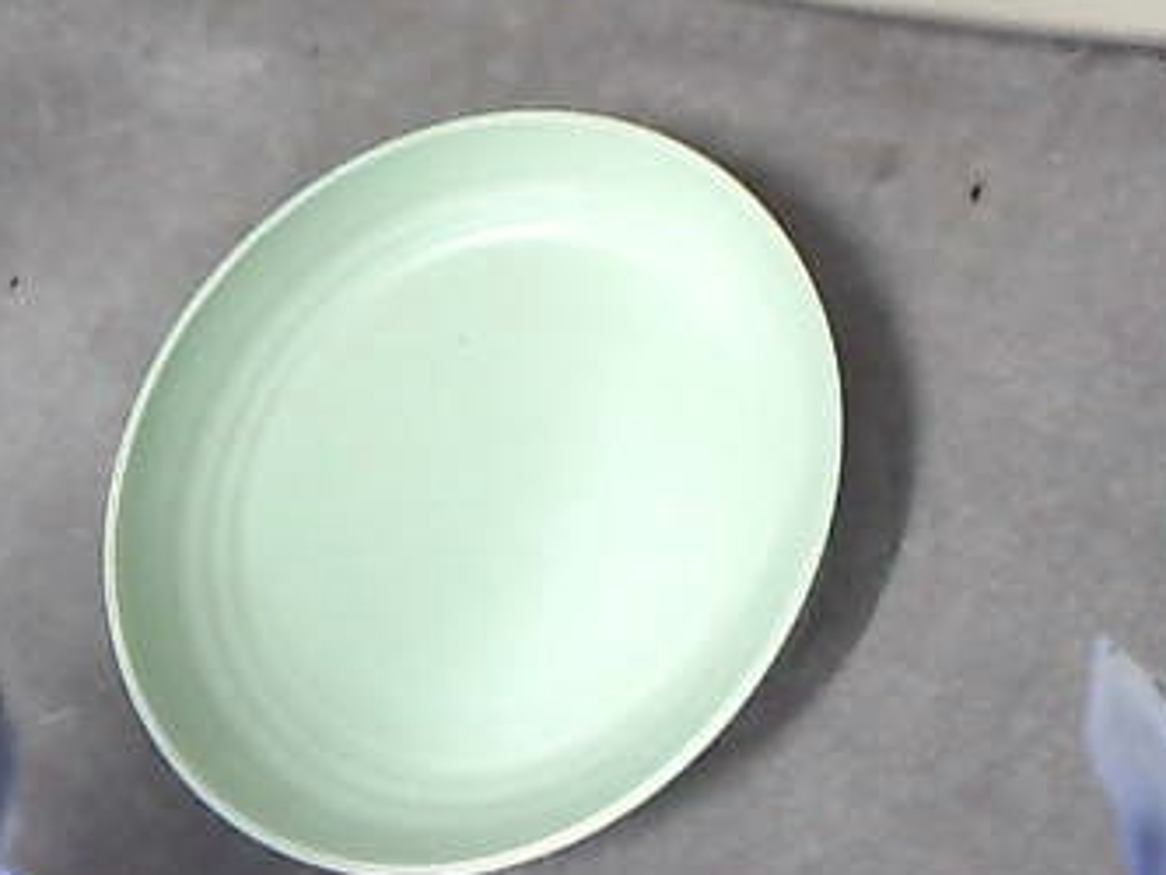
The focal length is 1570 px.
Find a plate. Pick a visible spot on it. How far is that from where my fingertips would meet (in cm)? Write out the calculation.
Where the fingertips would meet: pixel (569, 715), depth ≈ 13.4 cm
Plate: pixel (477, 467), depth ≈ 40.4 cm
Forward = object depth - fingertip depth = 40.4 - 13.4 = 27.0 cm
Right of the fingertips ≈ -2.4 cm
Down from the fingertips ≈ -1.2 cm
Straight-line distance = √(forward² + right² + down²) = √(27.0² + (-2.4)² + (-1.2)²) = 27.1 cm
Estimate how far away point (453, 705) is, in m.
0.383
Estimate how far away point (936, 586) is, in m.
0.356
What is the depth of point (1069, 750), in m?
0.333
